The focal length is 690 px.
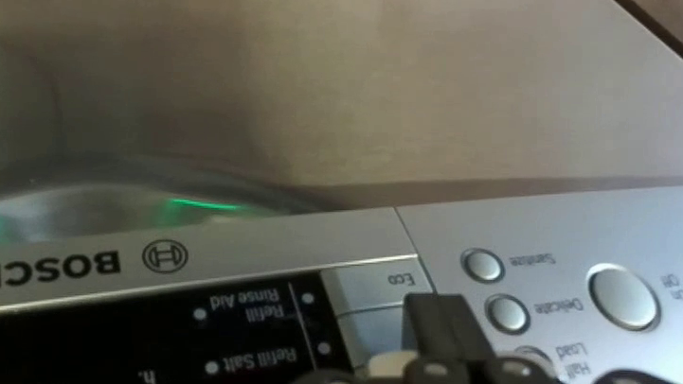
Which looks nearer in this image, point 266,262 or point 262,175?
point 266,262

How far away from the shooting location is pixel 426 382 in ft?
0.395

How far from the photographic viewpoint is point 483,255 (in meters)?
0.204

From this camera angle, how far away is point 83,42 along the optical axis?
26.6 cm

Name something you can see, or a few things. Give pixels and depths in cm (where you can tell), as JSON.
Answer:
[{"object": "Eco button", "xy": [378, 285], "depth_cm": 18.7}, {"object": "Half Load button", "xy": [537, 357]}]

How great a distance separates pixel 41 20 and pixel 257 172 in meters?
0.117

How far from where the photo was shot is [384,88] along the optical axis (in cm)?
28.0

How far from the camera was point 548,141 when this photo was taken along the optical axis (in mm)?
273

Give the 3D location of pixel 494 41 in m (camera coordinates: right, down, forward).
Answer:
(0.069, -0.068, 0.328)

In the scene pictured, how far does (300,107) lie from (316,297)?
0.325 feet

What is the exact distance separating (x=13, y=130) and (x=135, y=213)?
0.178 ft

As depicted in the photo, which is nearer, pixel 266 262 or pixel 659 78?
pixel 266 262

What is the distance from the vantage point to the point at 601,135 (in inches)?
11.11

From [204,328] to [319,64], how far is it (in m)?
0.147

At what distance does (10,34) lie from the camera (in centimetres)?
26.2

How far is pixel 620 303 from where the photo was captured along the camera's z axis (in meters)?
0.203

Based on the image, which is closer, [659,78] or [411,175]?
[411,175]

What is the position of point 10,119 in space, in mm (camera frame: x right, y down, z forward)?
(-108, -23, 225)
